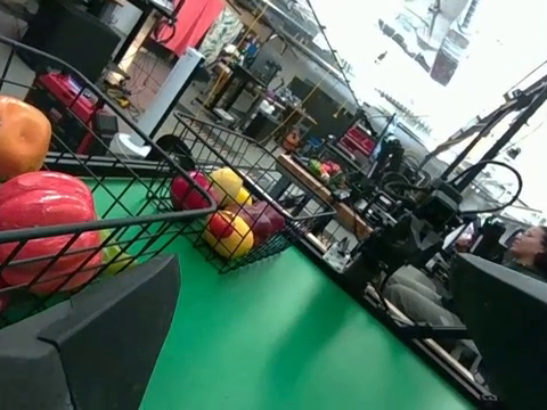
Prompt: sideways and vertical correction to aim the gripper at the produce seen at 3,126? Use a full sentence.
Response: Aligning the claw with the produce seen at 3,126 in the tool frame takes 0.221 m left and 0.020 m up.

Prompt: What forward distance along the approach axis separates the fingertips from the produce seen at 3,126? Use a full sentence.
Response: Only counting the approach direction, the produce seen at 3,126 is forward of the fingertip plane by 0.179 m.

